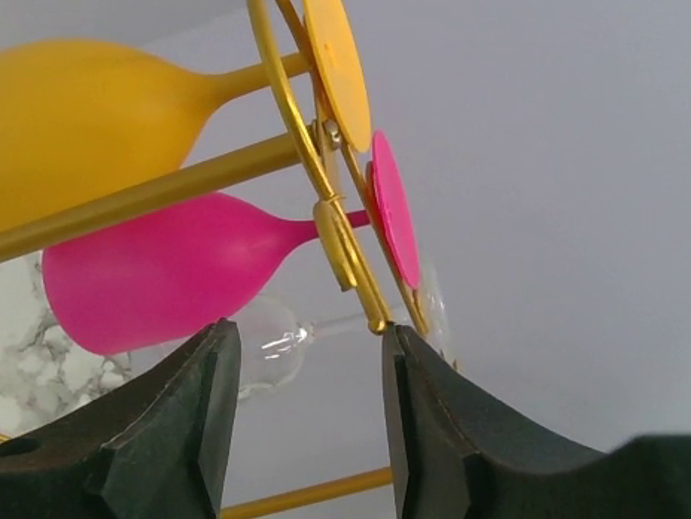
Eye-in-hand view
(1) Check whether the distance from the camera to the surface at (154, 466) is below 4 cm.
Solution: no
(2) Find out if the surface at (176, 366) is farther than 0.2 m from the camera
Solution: no
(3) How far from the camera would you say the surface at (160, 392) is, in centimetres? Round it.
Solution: Looks like 9 cm.
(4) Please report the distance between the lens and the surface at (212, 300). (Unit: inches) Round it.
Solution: The surface at (212, 300) sits about 11 in away.
